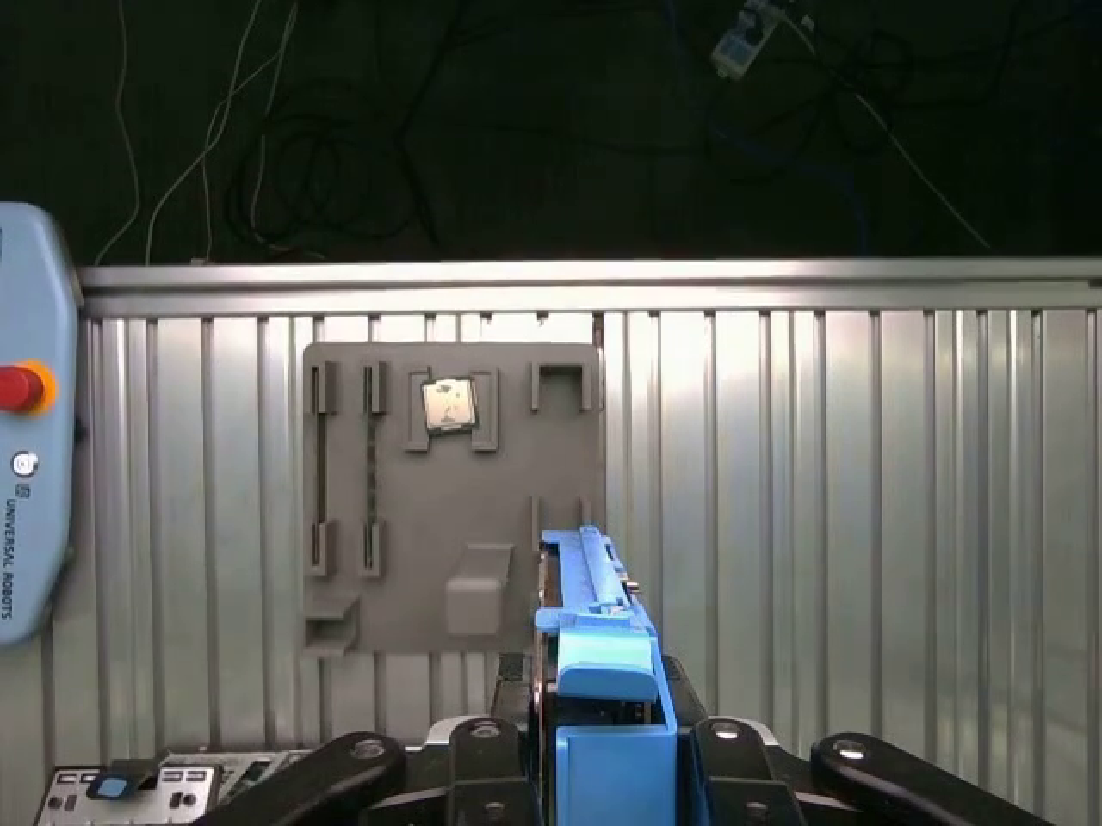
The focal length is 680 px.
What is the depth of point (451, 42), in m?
1.314
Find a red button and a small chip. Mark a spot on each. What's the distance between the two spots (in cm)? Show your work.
Red button: at (21, 386), depth ≈ 42.9 cm
Small chip: at (450, 396), depth ≈ 46.6 cm
Difference across the image ≈ 26.9 cm
Depth difference = 46.6 − 42.9 = 3.7 cm
Total distance = √(difference across the image² + depth difference²) = √(26.9² + 3.7²) = 27.2 cm
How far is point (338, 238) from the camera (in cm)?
132.3
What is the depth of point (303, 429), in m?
0.468
